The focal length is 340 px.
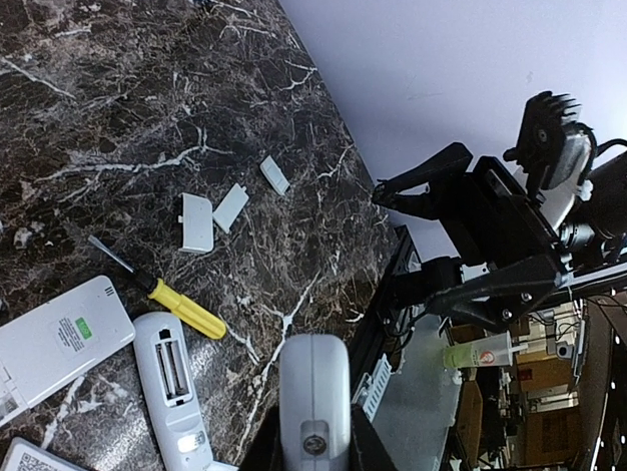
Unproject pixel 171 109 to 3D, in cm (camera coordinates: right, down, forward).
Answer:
(-15.0, -13.3, 32.6)

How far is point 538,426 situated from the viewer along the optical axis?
4.250 metres

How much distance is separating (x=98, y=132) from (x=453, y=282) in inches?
20.95

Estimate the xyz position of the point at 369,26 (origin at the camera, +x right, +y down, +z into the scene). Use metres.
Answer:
(0.119, -0.442, 0.631)

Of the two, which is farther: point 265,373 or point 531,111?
point 265,373

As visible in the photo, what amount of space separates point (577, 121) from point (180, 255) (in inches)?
12.53

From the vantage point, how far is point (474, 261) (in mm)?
244

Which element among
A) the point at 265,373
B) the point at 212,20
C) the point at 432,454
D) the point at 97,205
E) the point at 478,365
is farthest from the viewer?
the point at 478,365

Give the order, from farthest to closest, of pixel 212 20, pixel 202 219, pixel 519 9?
pixel 519 9 > pixel 212 20 > pixel 202 219

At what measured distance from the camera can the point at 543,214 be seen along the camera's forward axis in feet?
0.689

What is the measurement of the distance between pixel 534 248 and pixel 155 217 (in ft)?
0.982

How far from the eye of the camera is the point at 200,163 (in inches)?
13.60

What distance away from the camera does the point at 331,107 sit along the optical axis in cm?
64.5

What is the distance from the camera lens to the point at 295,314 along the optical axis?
408 mm

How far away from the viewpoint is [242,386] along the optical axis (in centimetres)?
31.4

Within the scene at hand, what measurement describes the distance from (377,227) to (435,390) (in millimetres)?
421

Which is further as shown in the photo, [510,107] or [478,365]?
[478,365]

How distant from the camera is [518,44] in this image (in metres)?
0.520

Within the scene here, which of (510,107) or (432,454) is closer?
(510,107)

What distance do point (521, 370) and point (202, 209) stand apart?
6370mm

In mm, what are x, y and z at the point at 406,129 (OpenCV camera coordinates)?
(201, -228, 703)

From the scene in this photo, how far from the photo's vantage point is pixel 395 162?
2.456 feet
